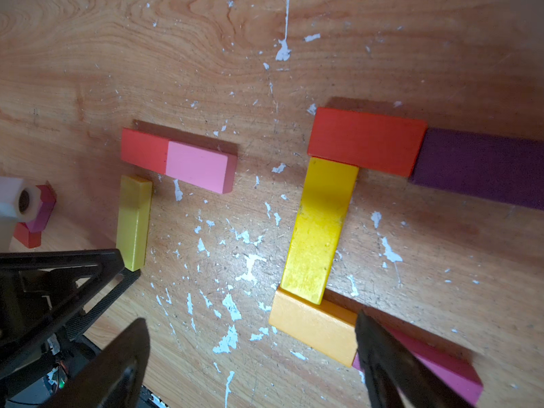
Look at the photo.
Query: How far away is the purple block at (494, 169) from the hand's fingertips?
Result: roughly 5.3 inches
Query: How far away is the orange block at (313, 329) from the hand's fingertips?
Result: roughly 3.3 inches
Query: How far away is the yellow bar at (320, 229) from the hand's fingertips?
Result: roughly 3.0 inches
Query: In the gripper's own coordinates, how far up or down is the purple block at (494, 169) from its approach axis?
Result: up 2.0 inches
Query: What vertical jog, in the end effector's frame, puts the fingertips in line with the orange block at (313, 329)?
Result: down 2.3 inches
